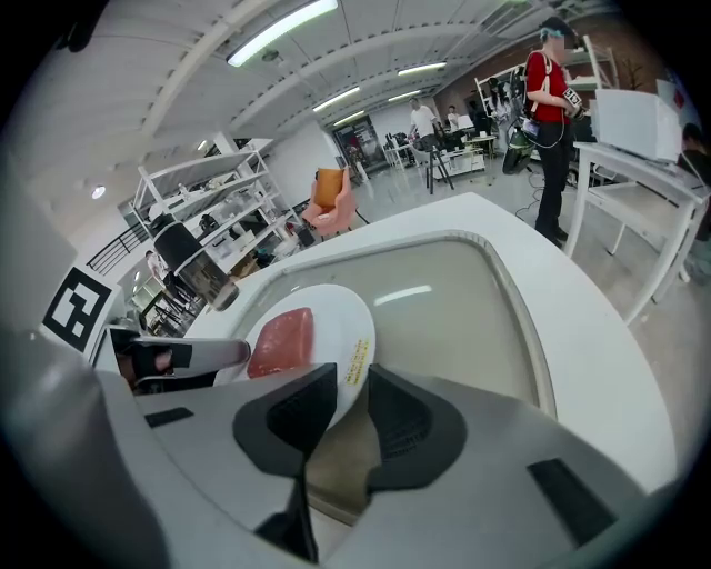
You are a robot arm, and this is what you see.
Question: Which has the larger depth value, the meat @ column 282, row 340 or pixel column 400, row 230?
Answer: pixel column 400, row 230

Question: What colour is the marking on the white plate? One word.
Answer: Yellow

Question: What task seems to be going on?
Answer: Handling food on a plate

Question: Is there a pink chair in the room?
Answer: Yes, a pink chair stands in the background.

